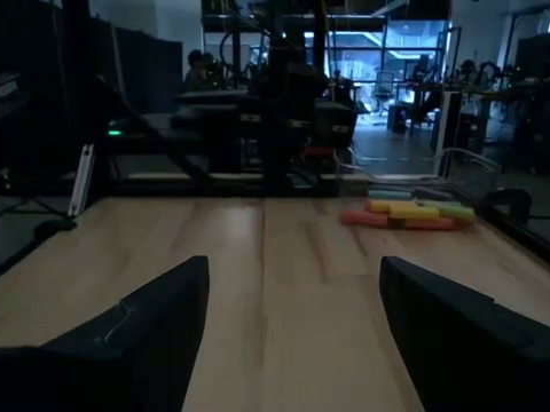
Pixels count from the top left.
The front-to-back separation from the spot at (64, 212) back to the spot at (446, 81) is 400.5 centimeters.
In the depth comparison of the spot at (72, 179) and the spot at (8, 66), the closer one is the spot at (72, 179).
The camera sees the spot at (75, 205) at a depth of 66.2 centimeters.
Relative to the camera, the spot at (210, 181) sits at a depth of 76.1 centimeters.
Along the camera's viewing axis, the spot at (22, 18) is 291.2 centimeters out.
The spot at (22, 18) lies at a distance from the spot at (72, 179) of about 303.1 centimeters.
Between the spot at (64, 212) and the spot at (210, 181), the distance is 27.5 centimeters.
